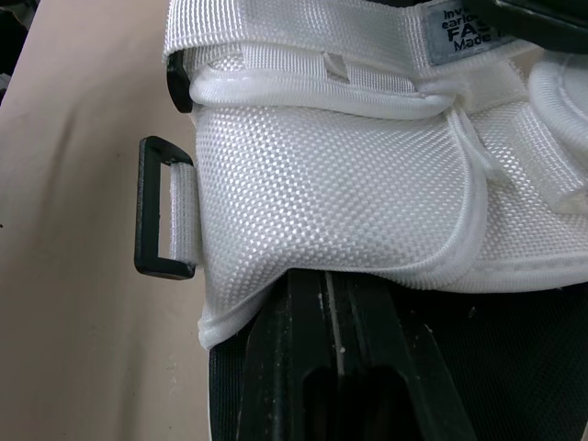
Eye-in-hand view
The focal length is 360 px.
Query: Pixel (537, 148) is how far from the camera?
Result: approximately 7.4 cm
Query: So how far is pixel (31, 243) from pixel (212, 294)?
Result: approximately 10.3 cm
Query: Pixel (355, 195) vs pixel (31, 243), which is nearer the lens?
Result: pixel (355, 195)
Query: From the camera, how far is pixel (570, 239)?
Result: approximately 6.8 cm
